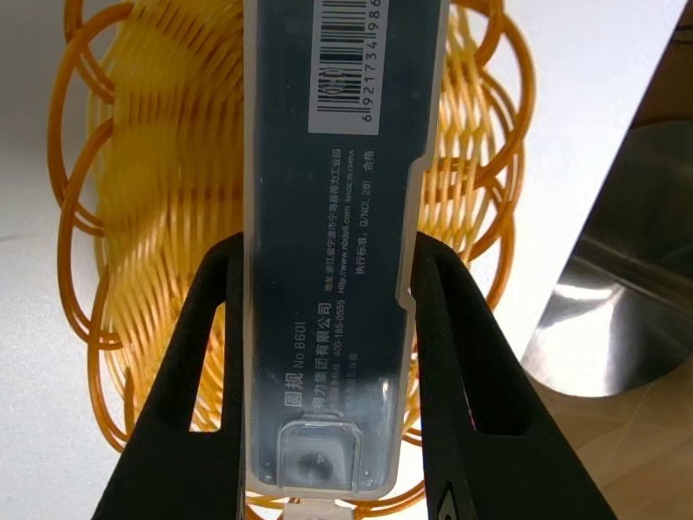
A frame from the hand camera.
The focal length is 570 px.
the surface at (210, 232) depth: 16 centimetres
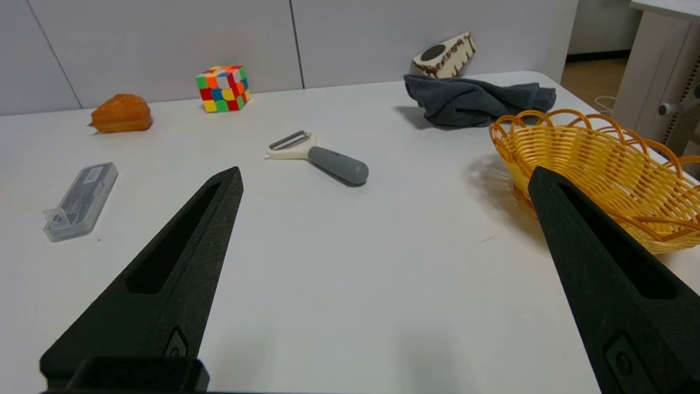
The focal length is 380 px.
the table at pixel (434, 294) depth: 26 centimetres
